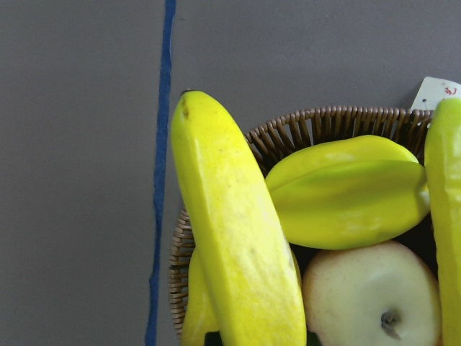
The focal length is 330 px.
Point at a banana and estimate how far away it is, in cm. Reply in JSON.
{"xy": [243, 248], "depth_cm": 12.7}
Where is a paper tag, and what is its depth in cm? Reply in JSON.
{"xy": [434, 89], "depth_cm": 24.6}
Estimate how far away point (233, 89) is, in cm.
27.6
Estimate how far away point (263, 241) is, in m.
0.13
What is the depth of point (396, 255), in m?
0.19
